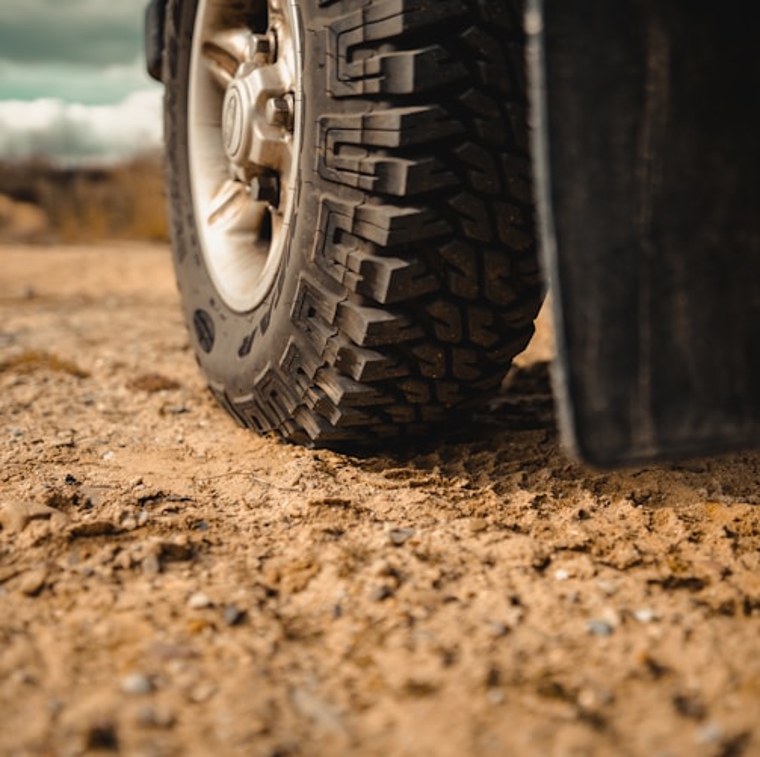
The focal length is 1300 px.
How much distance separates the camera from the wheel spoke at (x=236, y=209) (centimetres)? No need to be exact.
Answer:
159
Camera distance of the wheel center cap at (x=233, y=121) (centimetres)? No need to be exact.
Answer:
145
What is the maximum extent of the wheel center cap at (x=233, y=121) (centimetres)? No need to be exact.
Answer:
9
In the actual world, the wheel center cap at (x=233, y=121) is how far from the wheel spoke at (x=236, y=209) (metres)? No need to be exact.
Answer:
0.17
